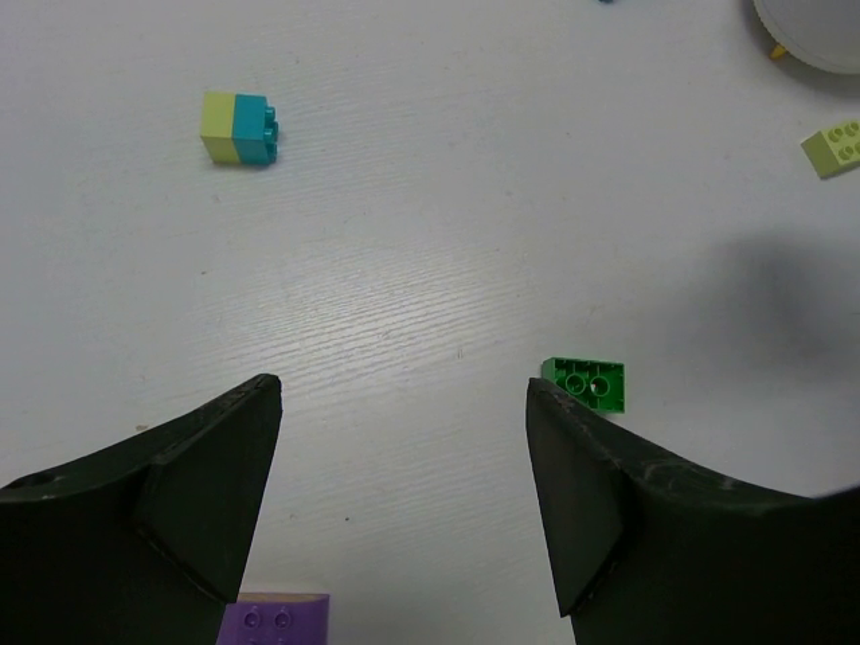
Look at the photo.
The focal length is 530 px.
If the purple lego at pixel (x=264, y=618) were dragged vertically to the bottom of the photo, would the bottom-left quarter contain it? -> yes
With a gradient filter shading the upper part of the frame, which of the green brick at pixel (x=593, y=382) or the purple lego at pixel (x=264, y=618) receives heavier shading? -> the green brick
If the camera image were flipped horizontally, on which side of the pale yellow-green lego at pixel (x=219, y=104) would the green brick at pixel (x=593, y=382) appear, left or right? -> left
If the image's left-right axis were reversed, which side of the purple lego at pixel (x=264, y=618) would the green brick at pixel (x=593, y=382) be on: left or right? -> left
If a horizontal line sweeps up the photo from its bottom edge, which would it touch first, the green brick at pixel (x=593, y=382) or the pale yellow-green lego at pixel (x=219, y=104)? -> the green brick
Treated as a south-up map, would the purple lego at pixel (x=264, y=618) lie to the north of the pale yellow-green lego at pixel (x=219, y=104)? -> yes
